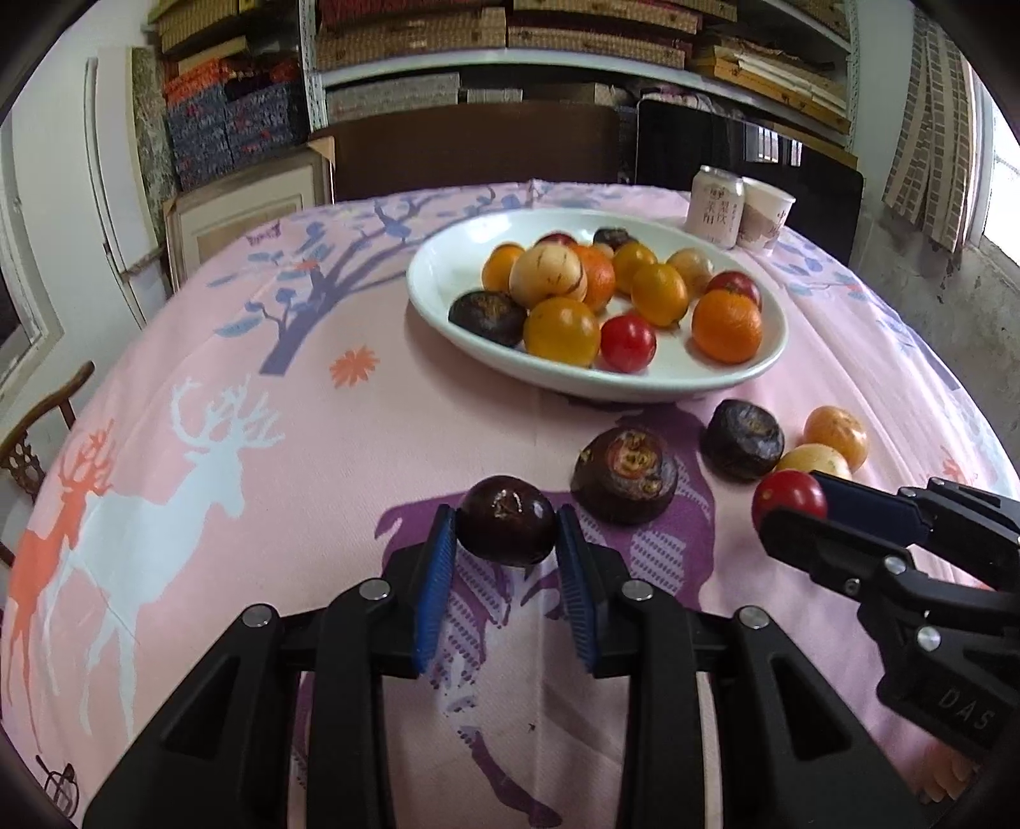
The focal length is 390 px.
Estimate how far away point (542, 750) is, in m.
0.09
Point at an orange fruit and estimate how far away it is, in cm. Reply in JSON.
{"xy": [727, 321], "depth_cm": 18.5}
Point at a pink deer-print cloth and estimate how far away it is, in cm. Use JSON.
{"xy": [285, 430], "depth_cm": 18.4}
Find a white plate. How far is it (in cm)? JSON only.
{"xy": [444, 269], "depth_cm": 26.2}
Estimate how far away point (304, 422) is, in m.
0.19
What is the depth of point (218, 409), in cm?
19.4
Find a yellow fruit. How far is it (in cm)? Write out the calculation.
Location: (561, 329)
Opposite edges: (526, 321), (600, 338)
Apparent size = √((600 − 526)² + (338 − 321)²) = 76 px
Real size ≈ 3.6 cm
Depth = focal length × real size / apparent size = 390 × 3.6 / 76 = 18.5 cm
